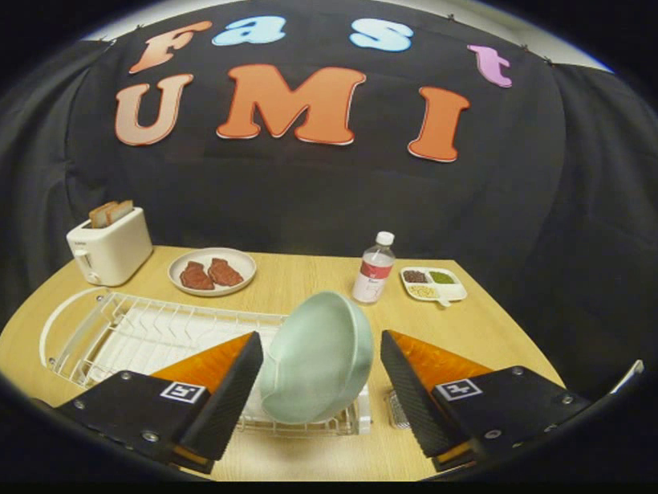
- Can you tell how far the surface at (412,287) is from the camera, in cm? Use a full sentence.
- The range from the camera to the surface at (412,287) is 61.8 cm.
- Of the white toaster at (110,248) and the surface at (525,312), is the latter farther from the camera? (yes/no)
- Yes
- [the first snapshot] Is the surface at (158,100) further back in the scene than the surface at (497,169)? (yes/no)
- No
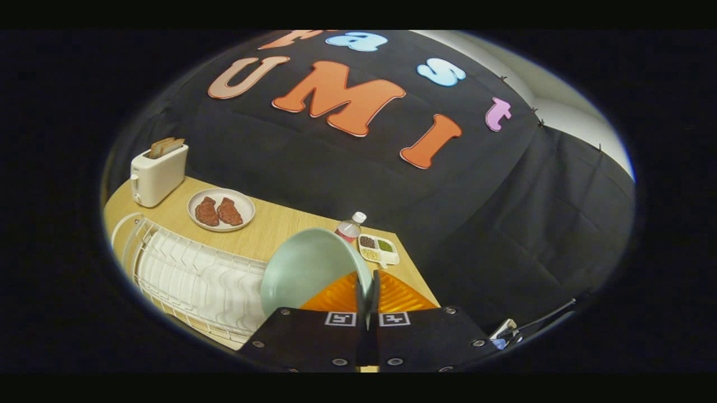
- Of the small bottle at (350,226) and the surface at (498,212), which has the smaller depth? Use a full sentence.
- Looking at the small bottle at (350,226) and the surface at (498,212), what sits nearer the lens is the small bottle at (350,226).
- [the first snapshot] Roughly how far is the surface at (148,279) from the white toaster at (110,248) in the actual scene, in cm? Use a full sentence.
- The white toaster at (110,248) lies at a distance from the surface at (148,279) of about 14.3 cm.
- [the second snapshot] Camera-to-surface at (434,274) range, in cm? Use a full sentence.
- The camera sees the surface at (434,274) at a depth of 99.0 cm.
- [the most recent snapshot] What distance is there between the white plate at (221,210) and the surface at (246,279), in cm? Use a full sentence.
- The direct distance between the white plate at (221,210) and the surface at (246,279) works out to 24.0 cm.
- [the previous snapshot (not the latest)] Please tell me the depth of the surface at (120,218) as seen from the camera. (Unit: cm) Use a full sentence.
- From where the picture was taken, the surface at (120,218) is about 44.0 cm away.
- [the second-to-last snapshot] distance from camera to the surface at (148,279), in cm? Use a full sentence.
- The estimated depth of the surface at (148,279) from the camera is 50.1 cm.
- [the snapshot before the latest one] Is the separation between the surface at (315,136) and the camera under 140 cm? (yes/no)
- Yes
